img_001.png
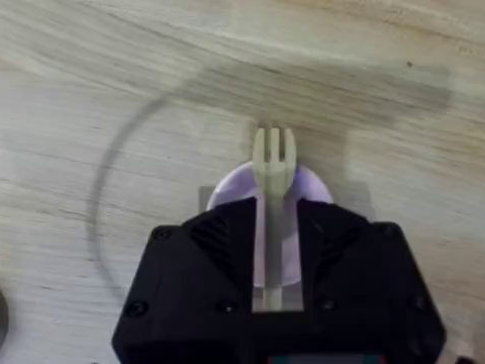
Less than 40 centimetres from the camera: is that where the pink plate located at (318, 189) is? Yes.
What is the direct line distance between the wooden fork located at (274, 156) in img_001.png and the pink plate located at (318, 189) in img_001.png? Somewhere around 3.4 centimetres.
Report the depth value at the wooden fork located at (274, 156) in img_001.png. About 21.9 centimetres.
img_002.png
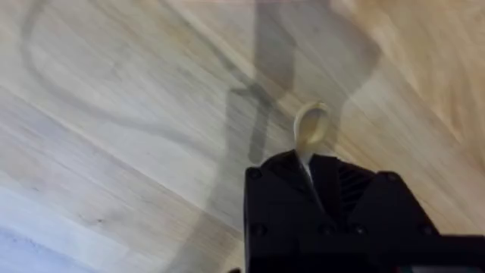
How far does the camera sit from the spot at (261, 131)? Around 26.1 centimetres.
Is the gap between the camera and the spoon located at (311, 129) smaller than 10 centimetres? No.
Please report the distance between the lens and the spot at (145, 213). Close to 29.1 centimetres.
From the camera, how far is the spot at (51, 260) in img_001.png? 23.7 centimetres from the camera.
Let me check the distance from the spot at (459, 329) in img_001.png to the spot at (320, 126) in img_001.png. It comes to 16.9 centimetres.
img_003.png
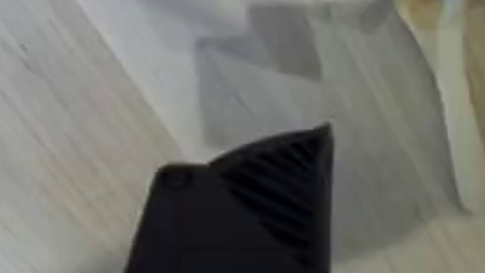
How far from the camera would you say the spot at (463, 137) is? Looks like 22.4 centimetres.
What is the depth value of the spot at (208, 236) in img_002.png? Maybe 31.1 centimetres.
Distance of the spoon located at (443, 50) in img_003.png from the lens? It's roughly 20.7 centimetres from the lens.
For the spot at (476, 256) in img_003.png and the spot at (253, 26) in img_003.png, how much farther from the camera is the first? Just about 5.0 centimetres.
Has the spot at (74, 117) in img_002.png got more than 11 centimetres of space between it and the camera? Yes.
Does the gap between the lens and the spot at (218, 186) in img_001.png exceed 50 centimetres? No.
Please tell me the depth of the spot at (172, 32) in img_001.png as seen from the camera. Estimated at 22.3 centimetres.
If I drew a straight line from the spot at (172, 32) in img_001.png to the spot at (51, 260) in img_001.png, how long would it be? About 15.6 centimetres, straight-line.
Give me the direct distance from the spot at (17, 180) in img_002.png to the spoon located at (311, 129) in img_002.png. Roughly 27.5 centimetres in a straight line.
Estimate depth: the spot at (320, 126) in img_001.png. Maybe 22.8 centimetres.
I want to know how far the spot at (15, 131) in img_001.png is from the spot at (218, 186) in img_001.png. Roughly 12.4 centimetres.
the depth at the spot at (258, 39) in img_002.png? Looks like 22.5 centimetres.
